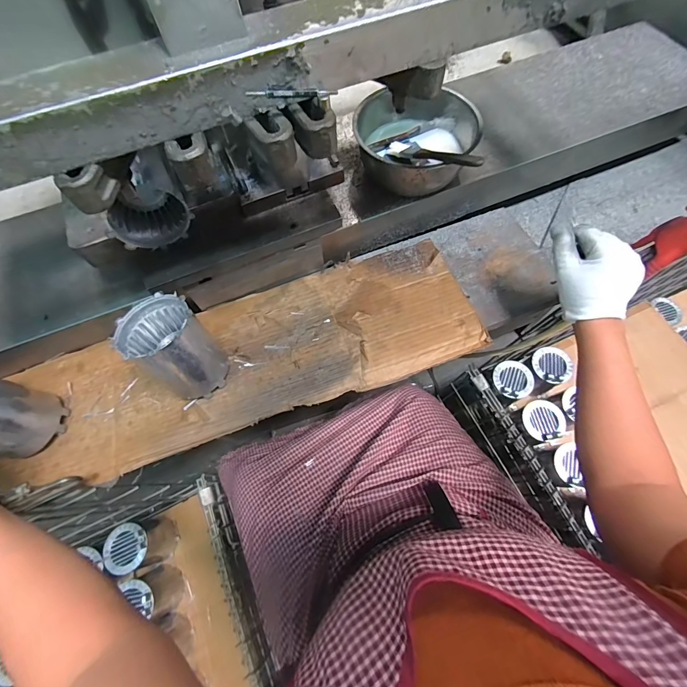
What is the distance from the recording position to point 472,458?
0.57 metres

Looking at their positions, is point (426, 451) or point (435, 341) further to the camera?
point (426, 451)

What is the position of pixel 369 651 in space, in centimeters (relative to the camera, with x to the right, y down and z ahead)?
(1.8, 21.5, 23.9)

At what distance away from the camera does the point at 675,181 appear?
2.316 ft

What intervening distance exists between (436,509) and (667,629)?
0.901 feet

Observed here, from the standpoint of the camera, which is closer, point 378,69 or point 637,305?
point 378,69

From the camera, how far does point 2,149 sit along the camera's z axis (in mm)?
227

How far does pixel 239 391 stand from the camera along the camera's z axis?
1.608ft

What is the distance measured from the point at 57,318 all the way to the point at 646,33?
3.974 feet

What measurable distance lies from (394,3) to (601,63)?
70.5 cm

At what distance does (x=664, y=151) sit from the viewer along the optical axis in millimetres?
764

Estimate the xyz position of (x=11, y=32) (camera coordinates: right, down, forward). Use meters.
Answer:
(-0.775, -0.726, 0.801)

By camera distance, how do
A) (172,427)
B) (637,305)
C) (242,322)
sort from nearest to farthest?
1. (172,427)
2. (242,322)
3. (637,305)

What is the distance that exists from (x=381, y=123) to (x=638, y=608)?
62.8cm

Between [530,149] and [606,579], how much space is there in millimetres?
633

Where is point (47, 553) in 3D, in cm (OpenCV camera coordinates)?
(-28.1, 20.0, 32.6)

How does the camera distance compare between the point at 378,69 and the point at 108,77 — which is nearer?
the point at 108,77

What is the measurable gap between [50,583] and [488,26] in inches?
24.01

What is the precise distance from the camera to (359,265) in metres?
0.57

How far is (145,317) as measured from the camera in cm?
44.5

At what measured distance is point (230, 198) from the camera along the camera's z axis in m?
0.46

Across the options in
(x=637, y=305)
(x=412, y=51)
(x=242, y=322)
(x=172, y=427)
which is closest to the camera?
(x=412, y=51)

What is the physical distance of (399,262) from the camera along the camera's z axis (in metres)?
0.57
